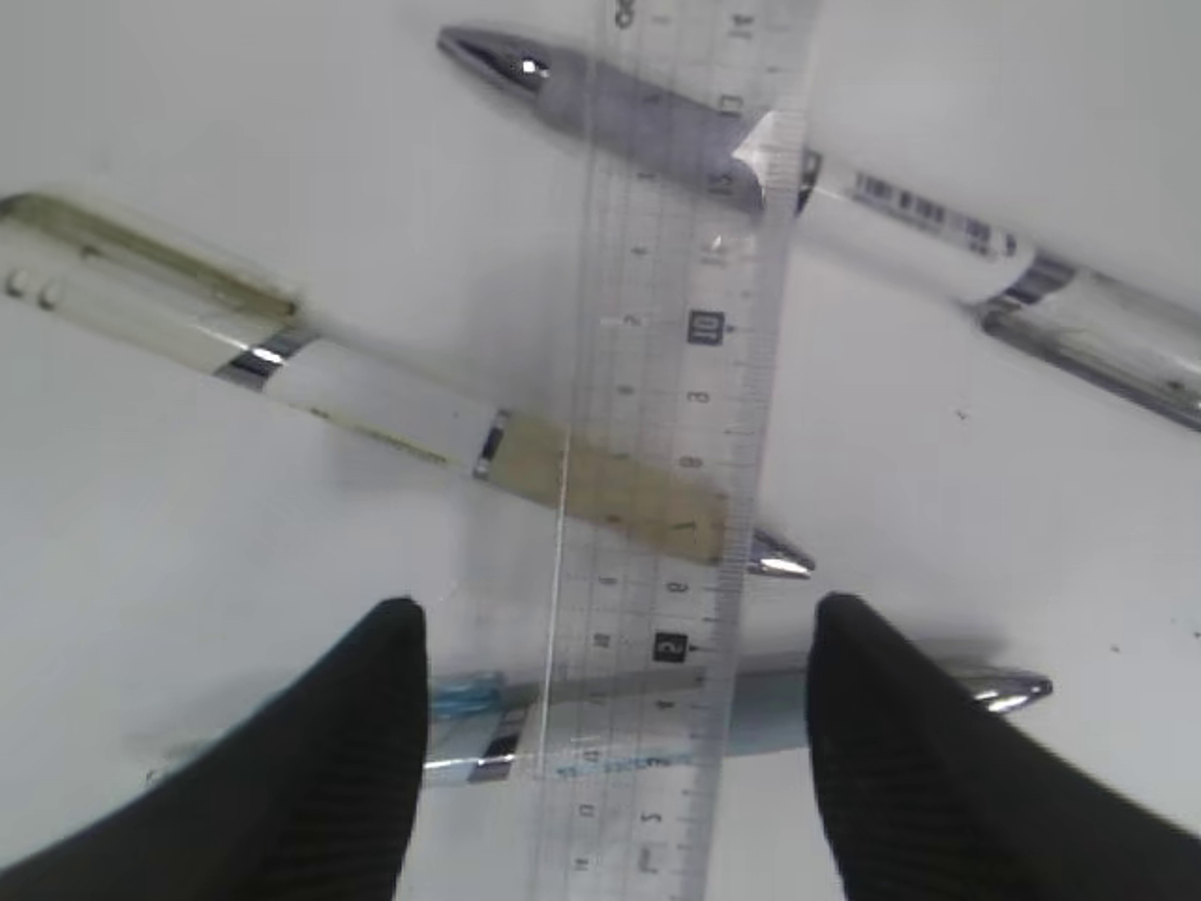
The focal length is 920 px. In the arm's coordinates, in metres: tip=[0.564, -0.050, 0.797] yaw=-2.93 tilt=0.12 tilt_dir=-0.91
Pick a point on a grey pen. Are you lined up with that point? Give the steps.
Grey pen: pixel (648, 122)
Going straight down, the gripper lands at: (623, 590)
Offset right in the image ≈ 0.003 m
Offset up in the image ≈ 0.069 m
Image right, in the arm's axes = (cos(yaw), sin(yaw)) = (cos(-2.93), sin(-2.93)) = (-0.978, -0.210)
Image up, in the arm's axes = (-sin(yaw), cos(yaw)) = (0.210, -0.978)
Move = offset right × image right + offset up × image up = 0.003 × (-0.978, -0.210) + 0.069 × (0.210, -0.978) = (0.012, -0.068) m
Target = tip + move = (0.564, -0.050) + (0.012, -0.068) = (0.576, -0.118) m
Distance to move = √(0.012² + (-0.068)²) = 0.069 m
Lined up (within 0.02 m)? 0.069 ≥ 0.02, so no
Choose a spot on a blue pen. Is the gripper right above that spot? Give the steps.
Blue pen: pixel (620, 721)
Going straight down, the gripper lands at: (623, 590)
Offset right in the image ≈ 0.000 m
Offset up in the image ≈ -0.021 m
Image right, in the arm's axes = (cos(yaw), sin(yaw)) = (cos(-2.93), sin(-2.93)) = (-0.978, -0.210)
Image up, in the arm's axes = (-sin(yaw), cos(yaw)) = (0.210, -0.978)
Move = offset right × image right + offset up × image up = 0.000 × (-0.978, -0.210) + (-0.021) × (0.210, -0.978) = (-0.004, 0.021) m
Target = tip + move = (0.564, -0.050) + (-0.004, 0.021) = (0.560, -0.029) m
Distance to move = √((-0.004)² + 0.021²) = 0.021 m
Lined up (within 0.02 m)? 0.021 ≥ 0.02, so no
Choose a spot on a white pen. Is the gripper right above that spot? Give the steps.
White pen: pixel (404, 415)
Going straight down, the gripper lands at: (623, 590)
Offset right in the image ≈ -0.032 m
Offset up in the image ≈ 0.028 m
Image right, in the arm's axes = (cos(yaw), sin(yaw)) = (cos(-2.93), sin(-2.93)) = (-0.978, -0.210)
Image up, in the arm's axes = (-sin(yaw), cos(yaw)) = (0.210, -0.978)
Move = offset right × image right + offset up × image up = -0.032 × (-0.978, -0.210) + 0.028 × (0.210, -0.978) = (0.037, -0.021) m
Target = tip + move = (0.564, -0.050) + (0.037, -0.021) = (0.601, -0.071) m
Distance to move = √(0.037² + (-0.021)²) = 0.043 m
Lined up (within 0.02 m)? 0.043 ≥ 0.02, so no
